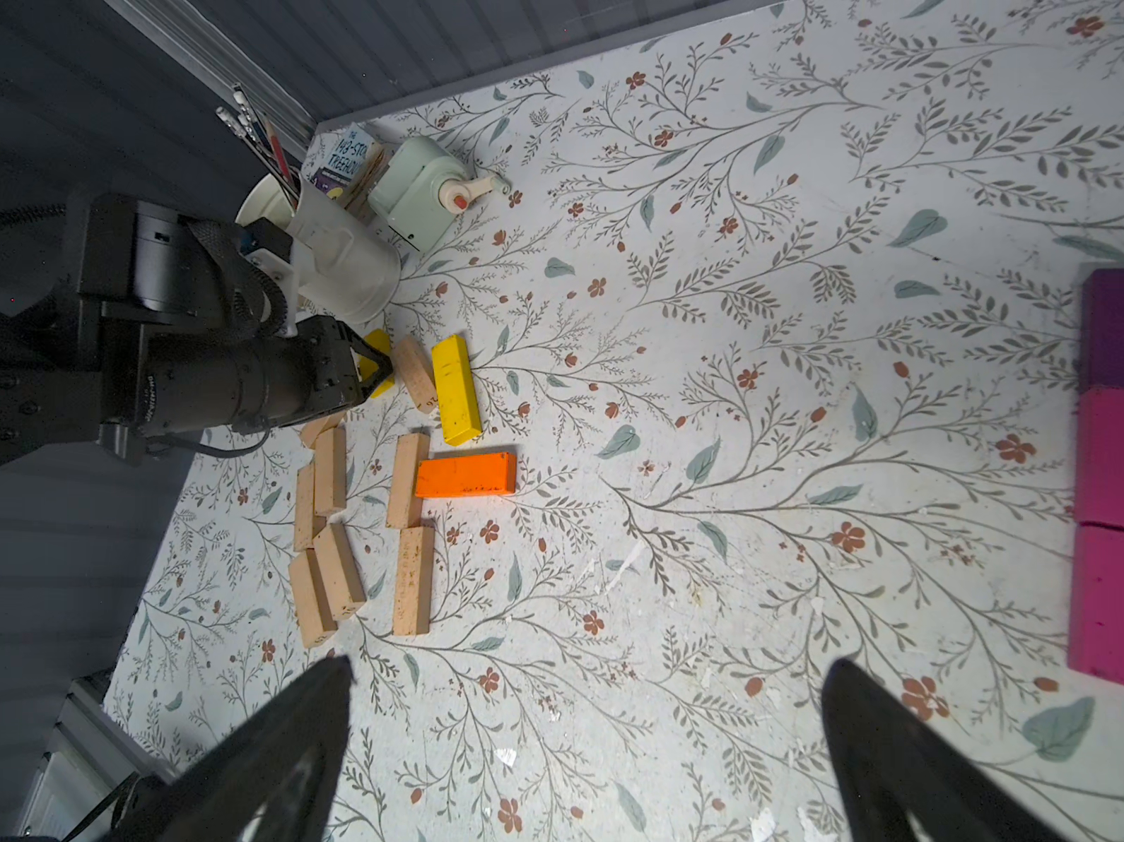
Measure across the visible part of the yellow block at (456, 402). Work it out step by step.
True size ≈ 9.2 cm
Endpoints: (445, 340), (464, 441)
Size in the image = √((464 − 445)² + (441 − 340)²) = 103 px
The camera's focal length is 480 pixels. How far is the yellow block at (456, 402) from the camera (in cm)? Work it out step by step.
Depth = focal length × true size ÷ size in the image = 480 × 9.2 ÷ 103 = 42.9 cm
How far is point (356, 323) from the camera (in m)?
0.504
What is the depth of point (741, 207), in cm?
35.3
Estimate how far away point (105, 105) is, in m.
0.545
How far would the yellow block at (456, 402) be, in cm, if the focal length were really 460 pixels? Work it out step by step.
Depth = focal length × true size ÷ size in the image = 460 × 9.2 ÷ 103 = 41.1 cm
